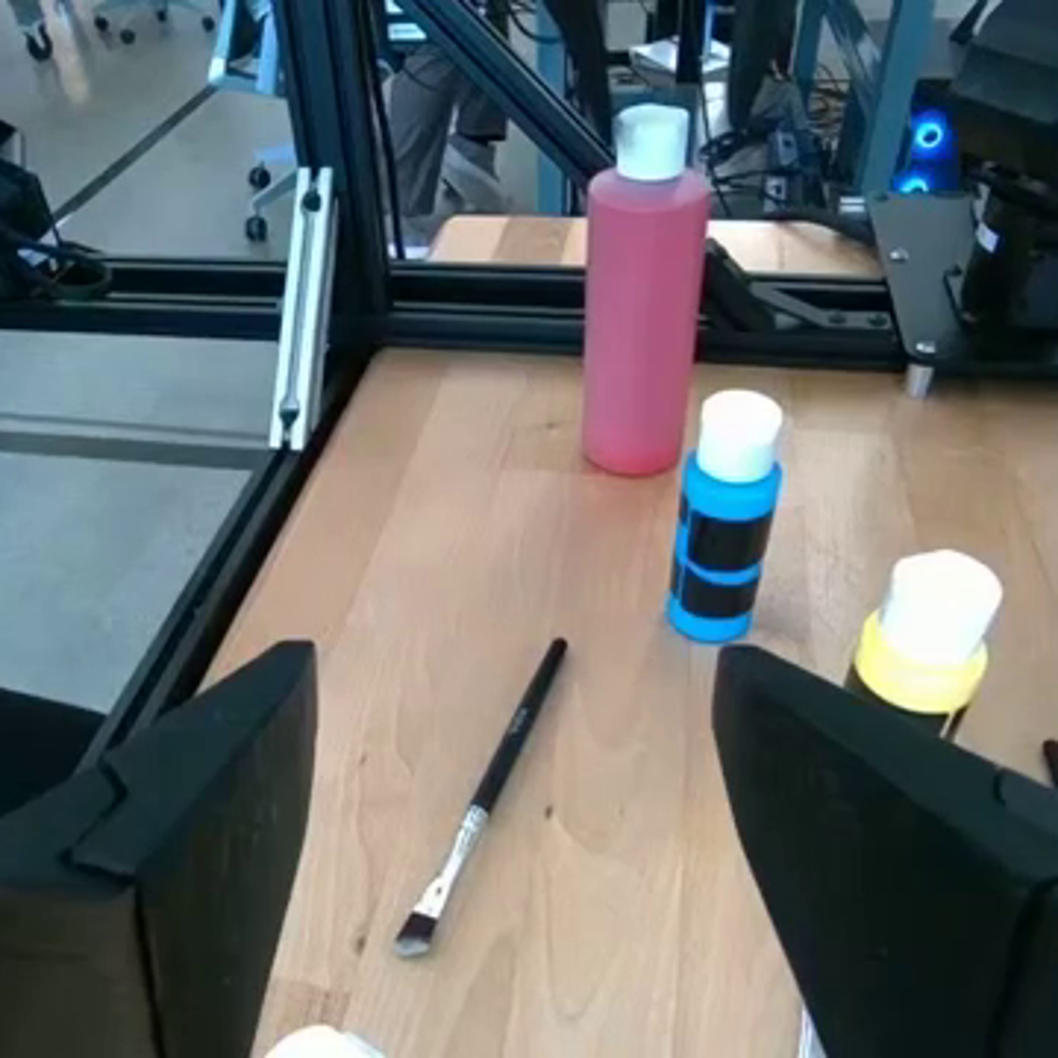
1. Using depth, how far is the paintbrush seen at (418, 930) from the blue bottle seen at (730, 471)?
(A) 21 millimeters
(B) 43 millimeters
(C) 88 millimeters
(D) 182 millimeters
(D) 182 millimeters
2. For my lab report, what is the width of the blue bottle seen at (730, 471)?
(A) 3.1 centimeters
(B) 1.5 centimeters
(A) 3.1 centimeters
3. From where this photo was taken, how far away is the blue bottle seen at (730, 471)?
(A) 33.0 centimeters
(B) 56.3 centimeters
(A) 33.0 centimeters
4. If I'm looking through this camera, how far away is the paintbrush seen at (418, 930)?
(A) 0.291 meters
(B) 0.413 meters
(A) 0.291 meters
